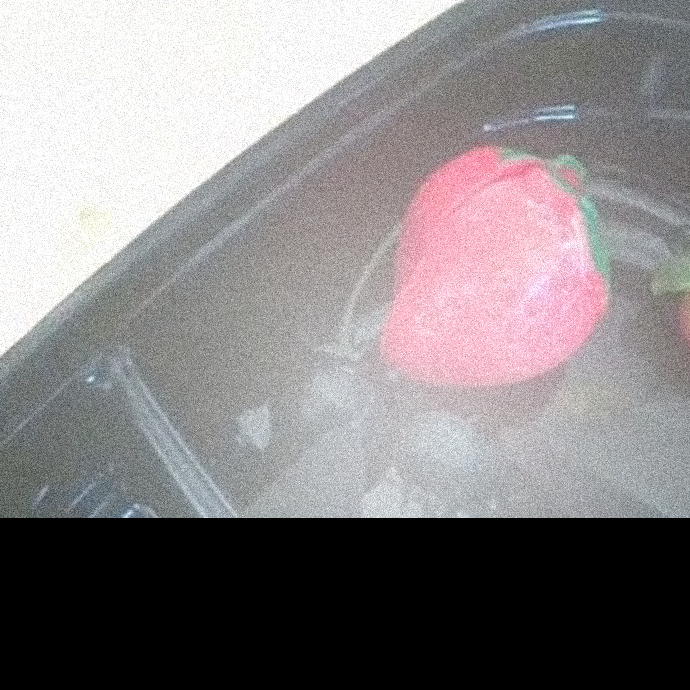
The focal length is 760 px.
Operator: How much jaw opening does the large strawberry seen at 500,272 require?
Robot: I'd say 3.9 centimeters.
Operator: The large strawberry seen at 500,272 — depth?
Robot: It's roughly 13.0 centimeters from the lens.
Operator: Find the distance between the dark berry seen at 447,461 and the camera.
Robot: 13.0 centimeters from the camera.
